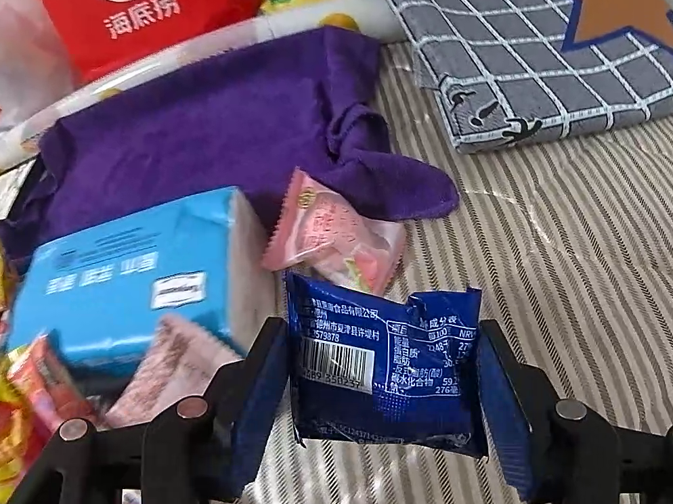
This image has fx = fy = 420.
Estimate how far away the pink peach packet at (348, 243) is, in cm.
21.7
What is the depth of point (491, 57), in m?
0.27
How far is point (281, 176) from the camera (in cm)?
27.1
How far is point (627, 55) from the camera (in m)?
0.28
